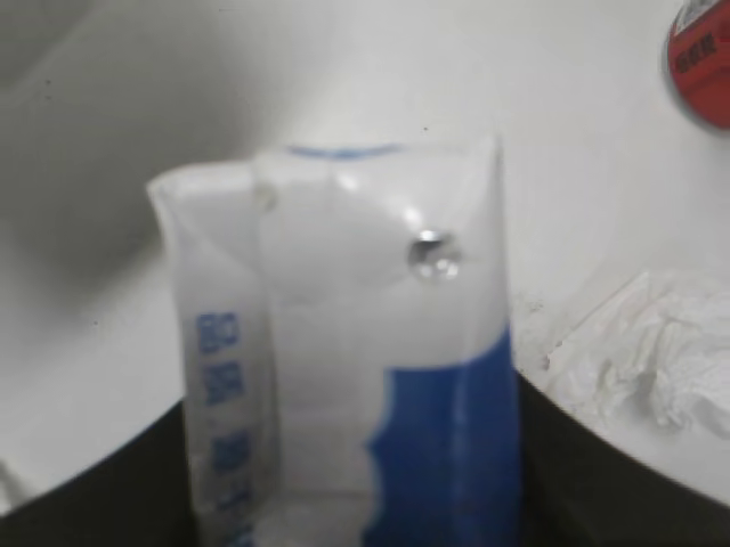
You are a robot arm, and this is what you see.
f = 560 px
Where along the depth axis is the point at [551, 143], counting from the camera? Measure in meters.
Its depth is about 0.190 meters.

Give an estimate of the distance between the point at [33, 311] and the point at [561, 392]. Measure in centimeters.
Estimated: 17.1 centimeters.

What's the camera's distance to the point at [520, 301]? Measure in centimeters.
Looks like 18.7 centimeters.

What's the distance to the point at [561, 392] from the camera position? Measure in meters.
Roughly 0.169 meters from the viewpoint.

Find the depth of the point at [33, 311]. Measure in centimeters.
Depth: 18.6 centimeters.

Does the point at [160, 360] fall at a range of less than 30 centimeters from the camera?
yes

